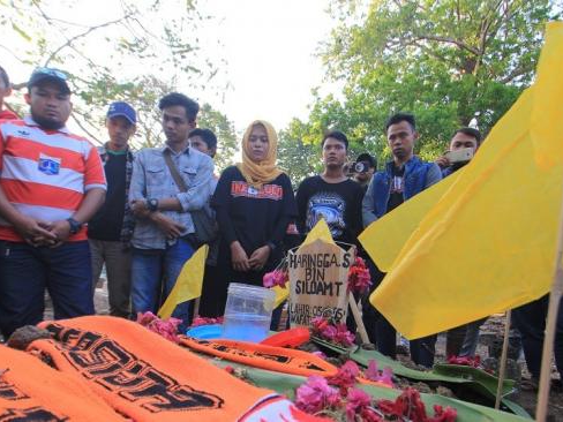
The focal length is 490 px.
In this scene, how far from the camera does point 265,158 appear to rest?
4015mm

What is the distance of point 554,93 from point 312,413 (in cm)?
92

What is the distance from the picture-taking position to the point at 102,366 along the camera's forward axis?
1400 millimetres

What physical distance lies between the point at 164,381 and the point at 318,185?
3.03 metres

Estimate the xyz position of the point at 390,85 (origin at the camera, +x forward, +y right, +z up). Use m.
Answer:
(14.39, 3.18, 3.65)

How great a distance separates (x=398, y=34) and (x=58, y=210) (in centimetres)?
1465

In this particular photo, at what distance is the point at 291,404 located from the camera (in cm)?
125

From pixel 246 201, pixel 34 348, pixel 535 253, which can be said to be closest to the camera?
pixel 535 253

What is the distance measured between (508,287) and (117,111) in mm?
3491

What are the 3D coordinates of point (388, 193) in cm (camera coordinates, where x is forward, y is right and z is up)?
(402, 87, 15)

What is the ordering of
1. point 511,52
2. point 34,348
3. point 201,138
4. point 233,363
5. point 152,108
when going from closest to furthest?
point 34,348 → point 233,363 → point 201,138 → point 152,108 → point 511,52

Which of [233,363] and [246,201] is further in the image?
[246,201]

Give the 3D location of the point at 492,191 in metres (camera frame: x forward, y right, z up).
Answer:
(1.17, 0.50, 0.04)

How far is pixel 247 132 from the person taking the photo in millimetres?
4077

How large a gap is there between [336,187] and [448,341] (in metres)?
1.49

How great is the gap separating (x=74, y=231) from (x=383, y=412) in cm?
215

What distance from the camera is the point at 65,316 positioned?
282 centimetres

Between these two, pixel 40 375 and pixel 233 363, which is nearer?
pixel 40 375

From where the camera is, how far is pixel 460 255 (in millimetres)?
1153

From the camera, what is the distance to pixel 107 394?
3.94 ft

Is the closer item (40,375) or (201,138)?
(40,375)

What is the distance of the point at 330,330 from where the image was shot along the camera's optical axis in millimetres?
2493

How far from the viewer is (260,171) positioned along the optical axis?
3956 mm
